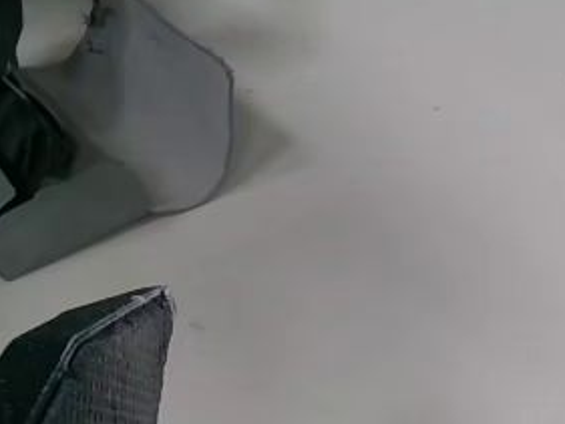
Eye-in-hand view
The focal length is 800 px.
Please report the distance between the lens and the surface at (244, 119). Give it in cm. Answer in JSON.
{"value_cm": 35.6}
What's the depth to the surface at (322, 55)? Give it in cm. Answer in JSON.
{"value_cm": 40.4}
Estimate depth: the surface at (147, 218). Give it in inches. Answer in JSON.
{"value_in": 12.0}
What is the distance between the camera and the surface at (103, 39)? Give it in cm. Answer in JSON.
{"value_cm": 38.9}
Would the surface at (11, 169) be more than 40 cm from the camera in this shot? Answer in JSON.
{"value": false}
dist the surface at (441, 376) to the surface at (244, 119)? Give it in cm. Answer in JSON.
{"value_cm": 16.7}
